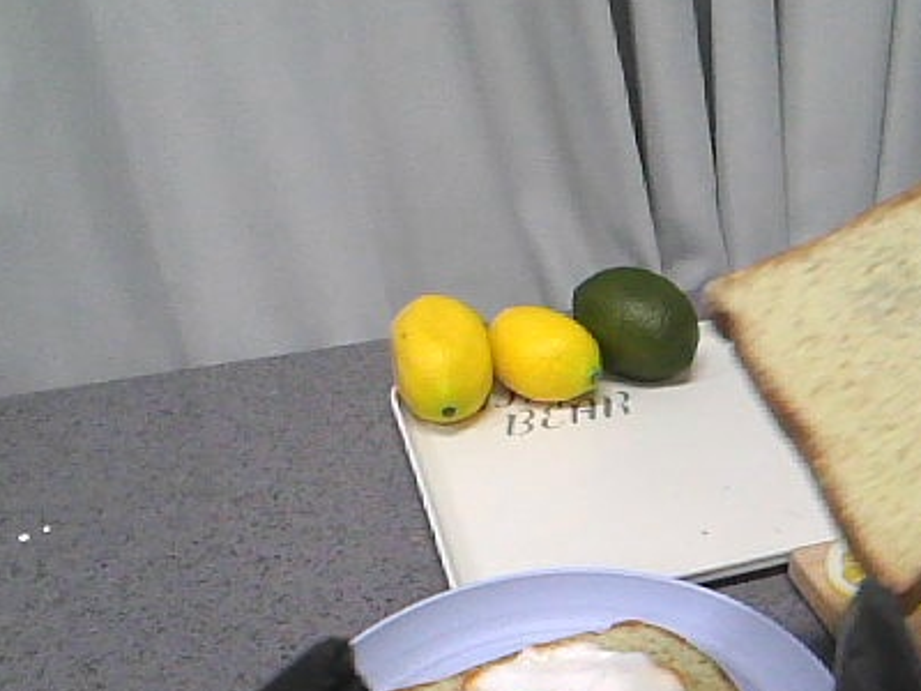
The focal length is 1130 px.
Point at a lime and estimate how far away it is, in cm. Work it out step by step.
Pixel: (636, 314)
Edges: (610, 270), (670, 376)
Span in the image = √((670 - 610)² + (376 - 270)²) = 122 px
Actual span ≈ 7.6 cm
Depth = focal length × actual span / span in the image = 1130 × 7.6 / 122 = 70.4 cm
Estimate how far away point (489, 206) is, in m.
0.783
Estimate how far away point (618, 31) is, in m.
0.750
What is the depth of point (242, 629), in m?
0.531
